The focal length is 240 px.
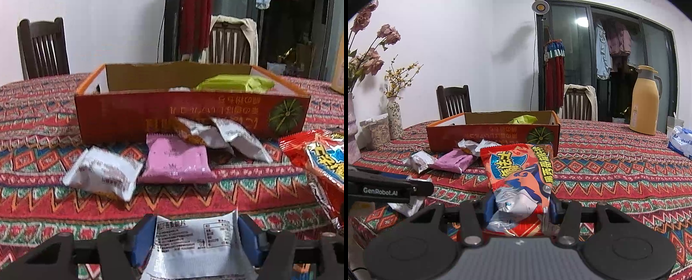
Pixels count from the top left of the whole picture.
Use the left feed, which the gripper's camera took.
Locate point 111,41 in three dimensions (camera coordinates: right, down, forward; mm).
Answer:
(-513, -818, 1887)

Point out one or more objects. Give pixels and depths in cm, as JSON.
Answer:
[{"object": "open orange box", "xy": [168, 111], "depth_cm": 30.9}, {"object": "patterned counter", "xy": [21, 170], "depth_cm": 26.3}, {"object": "white packet", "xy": [198, 252], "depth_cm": 12.5}]

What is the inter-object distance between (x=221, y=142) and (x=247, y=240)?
0.579 ft

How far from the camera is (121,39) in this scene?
190.2cm

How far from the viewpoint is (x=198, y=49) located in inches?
63.21

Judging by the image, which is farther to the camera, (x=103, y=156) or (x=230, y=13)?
(x=230, y=13)

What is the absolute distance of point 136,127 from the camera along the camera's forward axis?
0.317 meters

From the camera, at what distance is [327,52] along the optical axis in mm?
2106

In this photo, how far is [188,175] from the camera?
23.3 cm

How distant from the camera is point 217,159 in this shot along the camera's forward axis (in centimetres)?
29.1

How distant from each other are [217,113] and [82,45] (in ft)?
5.237

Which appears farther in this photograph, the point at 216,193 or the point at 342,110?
the point at 342,110

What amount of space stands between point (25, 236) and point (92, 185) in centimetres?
8.2

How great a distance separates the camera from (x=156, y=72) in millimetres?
504

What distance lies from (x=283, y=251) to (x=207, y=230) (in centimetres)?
6.0

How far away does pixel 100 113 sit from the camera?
0.301 metres

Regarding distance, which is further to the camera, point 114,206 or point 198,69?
point 198,69

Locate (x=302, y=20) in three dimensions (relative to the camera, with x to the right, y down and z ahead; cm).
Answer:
(210.8, -206.2, 333.6)
